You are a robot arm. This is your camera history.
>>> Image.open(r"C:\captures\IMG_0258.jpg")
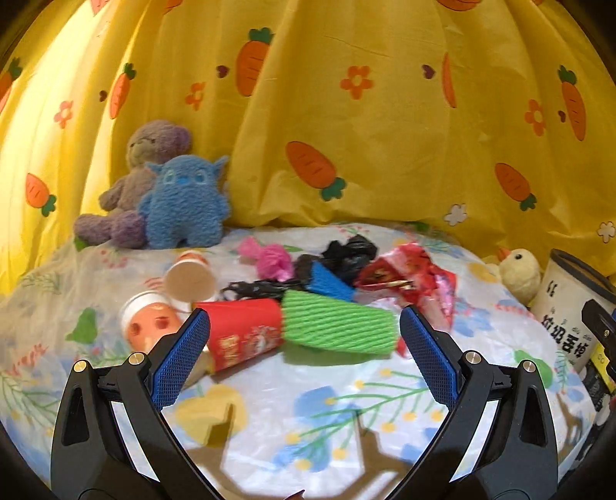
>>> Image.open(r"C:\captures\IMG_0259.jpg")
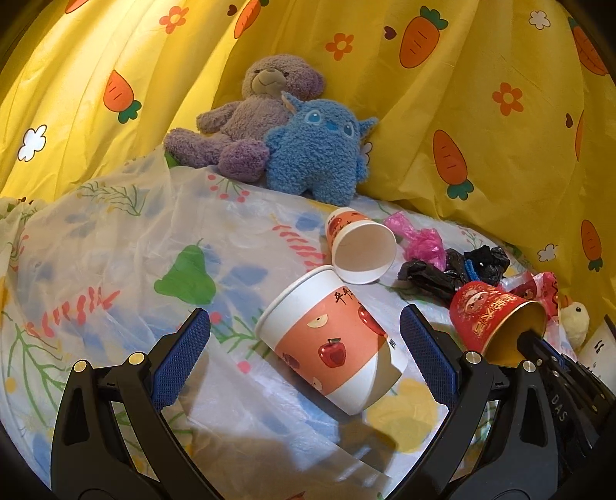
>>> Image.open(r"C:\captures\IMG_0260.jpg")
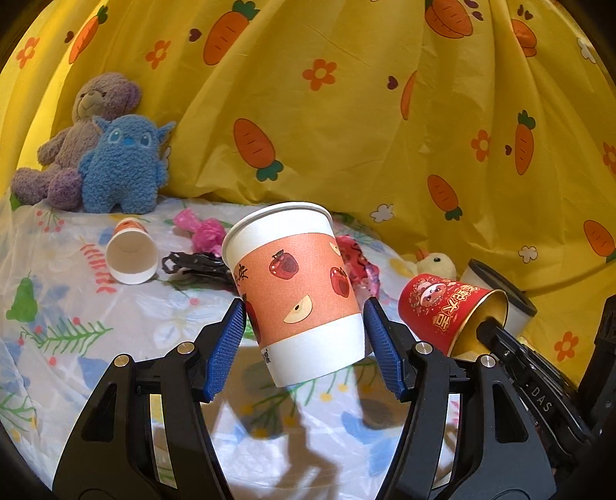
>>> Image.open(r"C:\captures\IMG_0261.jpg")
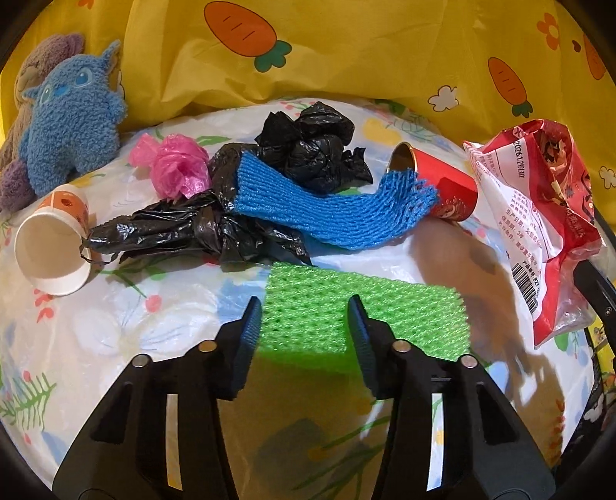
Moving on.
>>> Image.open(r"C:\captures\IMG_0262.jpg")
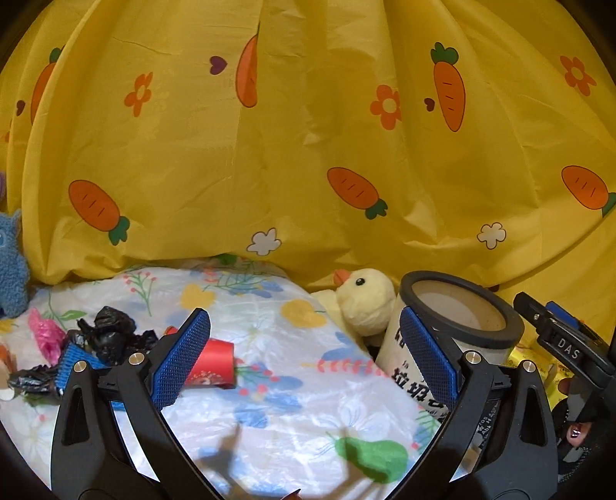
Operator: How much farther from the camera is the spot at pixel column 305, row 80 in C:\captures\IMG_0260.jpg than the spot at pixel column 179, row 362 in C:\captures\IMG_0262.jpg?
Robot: 36.1 cm.
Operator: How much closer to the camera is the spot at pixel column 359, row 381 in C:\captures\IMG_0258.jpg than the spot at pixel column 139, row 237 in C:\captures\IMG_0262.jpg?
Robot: 16.6 cm.
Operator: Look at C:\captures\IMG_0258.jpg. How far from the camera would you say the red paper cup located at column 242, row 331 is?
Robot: 18.9 cm.
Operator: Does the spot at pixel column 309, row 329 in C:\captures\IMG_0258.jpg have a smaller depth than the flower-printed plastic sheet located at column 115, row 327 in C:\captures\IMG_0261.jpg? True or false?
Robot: False.
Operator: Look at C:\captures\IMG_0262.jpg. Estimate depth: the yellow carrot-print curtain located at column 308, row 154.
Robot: 48.1 cm.
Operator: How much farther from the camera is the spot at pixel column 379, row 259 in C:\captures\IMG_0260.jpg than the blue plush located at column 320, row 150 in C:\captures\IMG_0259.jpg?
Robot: 15.2 cm.
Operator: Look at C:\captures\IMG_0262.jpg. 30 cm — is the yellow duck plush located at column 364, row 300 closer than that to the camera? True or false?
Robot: False.
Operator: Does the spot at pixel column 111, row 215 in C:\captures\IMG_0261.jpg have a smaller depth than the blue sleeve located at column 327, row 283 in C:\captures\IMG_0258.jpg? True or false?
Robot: True.
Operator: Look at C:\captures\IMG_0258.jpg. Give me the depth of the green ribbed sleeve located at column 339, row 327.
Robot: 20.9 cm.
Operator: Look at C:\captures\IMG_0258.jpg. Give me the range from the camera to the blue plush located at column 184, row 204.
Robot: 40.6 cm.
